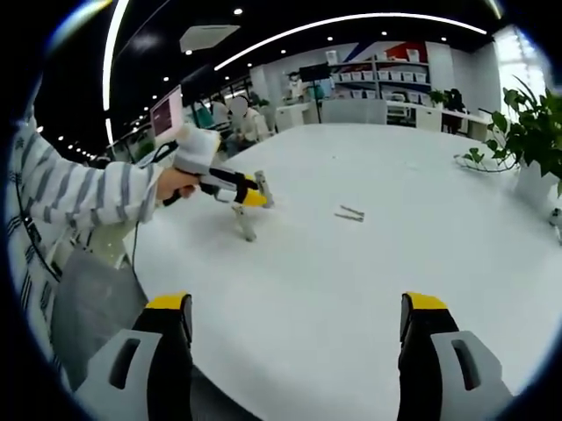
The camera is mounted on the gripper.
**Question:** At what distance from the camera does the spot at (221, 301) appear?
**Answer:** The camera is 22.1 centimetres from the spot at (221, 301).

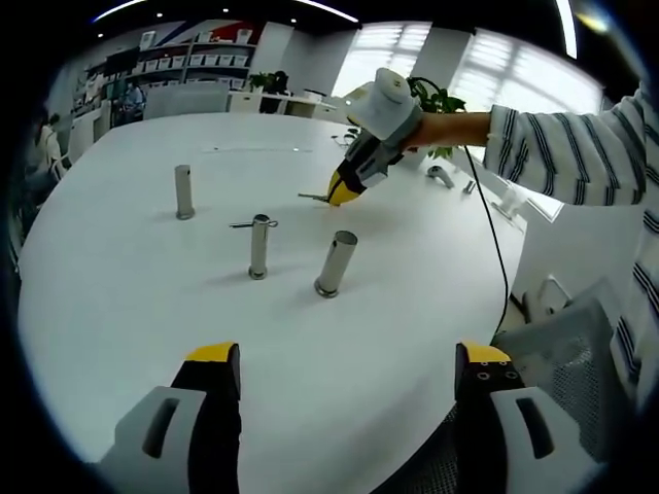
**Question:** At what distance from the camera does the spot at (372, 411) appear?
**Answer:** The camera is 13.3 centimetres from the spot at (372, 411).

